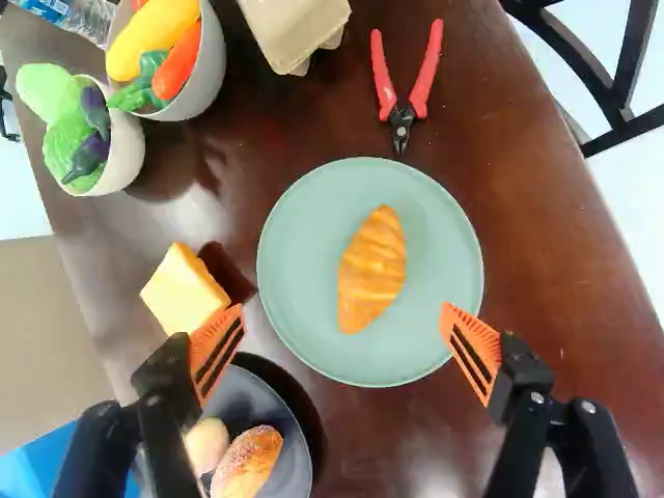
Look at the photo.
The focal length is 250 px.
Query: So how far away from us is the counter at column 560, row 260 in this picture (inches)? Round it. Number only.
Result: 9
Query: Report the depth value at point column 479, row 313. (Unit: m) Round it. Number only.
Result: 0.26
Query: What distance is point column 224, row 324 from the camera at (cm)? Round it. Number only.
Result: 15
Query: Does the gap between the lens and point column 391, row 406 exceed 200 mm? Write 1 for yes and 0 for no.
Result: 1
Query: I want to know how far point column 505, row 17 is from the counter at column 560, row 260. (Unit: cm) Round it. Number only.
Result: 23
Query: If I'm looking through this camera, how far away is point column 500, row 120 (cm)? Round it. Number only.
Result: 23
